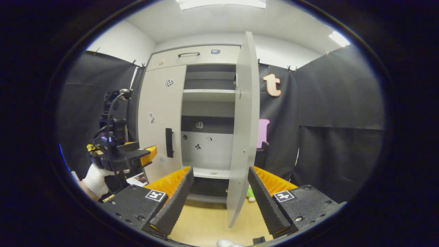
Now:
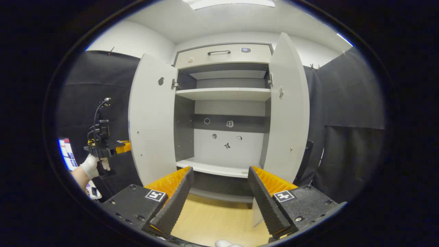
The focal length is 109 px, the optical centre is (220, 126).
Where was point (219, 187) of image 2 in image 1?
[192, 187]
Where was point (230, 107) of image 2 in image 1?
[200, 108]
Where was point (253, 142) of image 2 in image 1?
[222, 143]
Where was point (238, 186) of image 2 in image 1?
[210, 187]
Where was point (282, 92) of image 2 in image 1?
[241, 93]
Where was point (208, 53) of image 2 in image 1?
[179, 55]
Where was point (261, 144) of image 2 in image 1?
[230, 145]
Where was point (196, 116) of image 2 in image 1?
hidden
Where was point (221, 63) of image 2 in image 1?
[189, 65]
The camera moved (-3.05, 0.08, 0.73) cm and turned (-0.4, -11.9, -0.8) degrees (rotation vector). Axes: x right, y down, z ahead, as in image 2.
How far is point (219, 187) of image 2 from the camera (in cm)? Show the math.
In image 1: (192, 187)
Lens distortion: too large to triangulate
Estimated depth ~ 33.0 cm
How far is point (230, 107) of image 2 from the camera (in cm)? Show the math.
In image 1: (200, 108)
Lens distortion: small
Corrected for the turn = (200, 108) rotated by (0.4, 11.9, 0.8) degrees = (223, 107)
Shift in x = 223 - 230 = -7 px, too small to triangulate
Estimated depth ~ 42.5 cm
